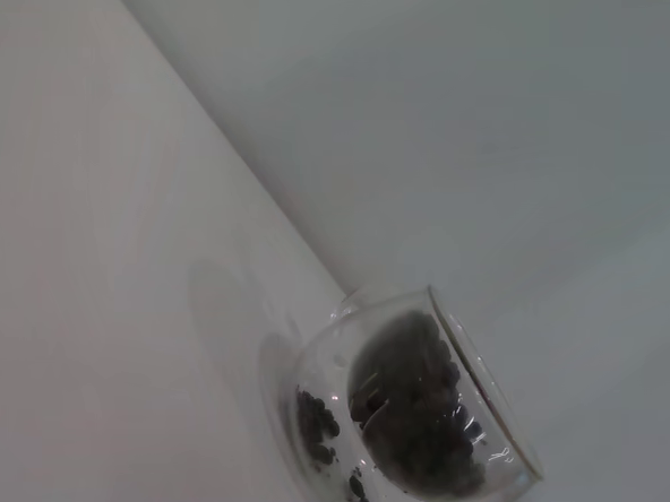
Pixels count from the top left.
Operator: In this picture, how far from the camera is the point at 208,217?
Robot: 333 mm
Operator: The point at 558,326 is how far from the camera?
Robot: 625 mm
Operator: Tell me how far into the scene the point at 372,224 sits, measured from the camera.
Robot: 538 mm
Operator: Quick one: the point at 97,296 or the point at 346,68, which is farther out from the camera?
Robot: the point at 346,68
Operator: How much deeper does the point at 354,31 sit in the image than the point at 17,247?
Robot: 286 mm
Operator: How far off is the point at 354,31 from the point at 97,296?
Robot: 319 mm
